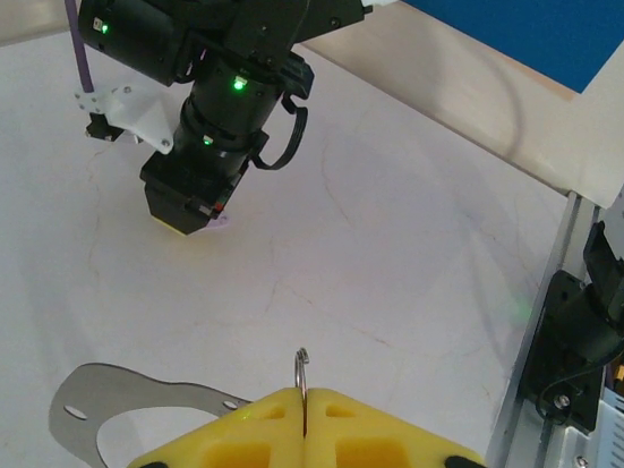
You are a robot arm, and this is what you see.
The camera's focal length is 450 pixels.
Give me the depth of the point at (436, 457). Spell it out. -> Six centimetres
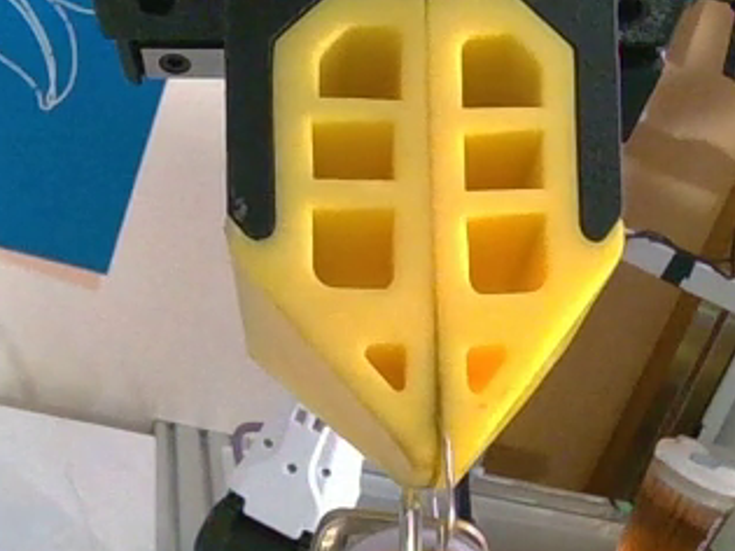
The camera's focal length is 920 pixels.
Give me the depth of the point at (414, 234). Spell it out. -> Eleven centimetres
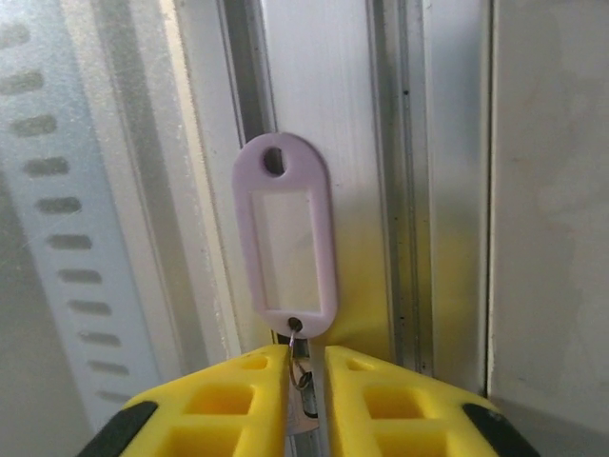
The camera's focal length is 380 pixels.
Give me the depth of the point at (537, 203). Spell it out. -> Six centimetres
